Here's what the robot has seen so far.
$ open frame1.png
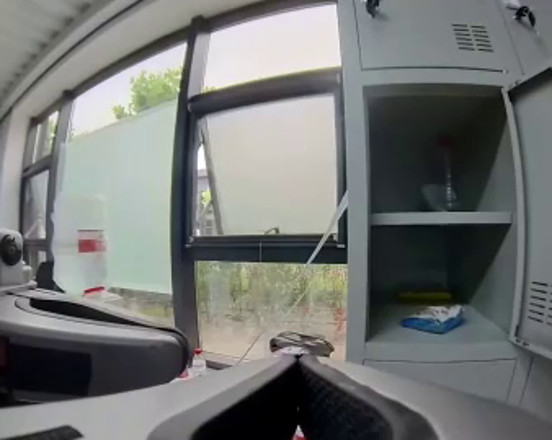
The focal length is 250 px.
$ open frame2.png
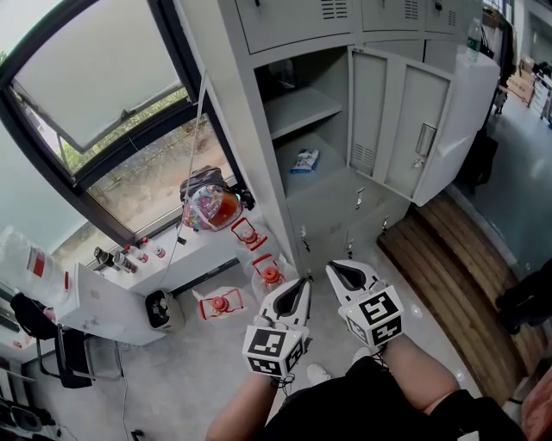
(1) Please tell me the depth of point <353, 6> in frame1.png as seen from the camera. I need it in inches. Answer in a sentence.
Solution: Its depth is about 14.7 inches.
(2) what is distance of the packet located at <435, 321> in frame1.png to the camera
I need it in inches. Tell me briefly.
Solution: 13.7 inches, roughly.
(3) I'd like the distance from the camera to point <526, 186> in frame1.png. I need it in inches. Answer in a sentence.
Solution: The depth is 10.3 inches.
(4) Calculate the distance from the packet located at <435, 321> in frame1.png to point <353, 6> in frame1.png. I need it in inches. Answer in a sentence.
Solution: I'd say 23.7 inches.
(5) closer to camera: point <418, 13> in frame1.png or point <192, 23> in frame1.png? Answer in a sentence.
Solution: Point <418, 13> in frame1.png is nearer.
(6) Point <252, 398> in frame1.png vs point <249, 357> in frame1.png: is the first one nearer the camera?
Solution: yes
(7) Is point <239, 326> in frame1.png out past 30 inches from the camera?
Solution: yes
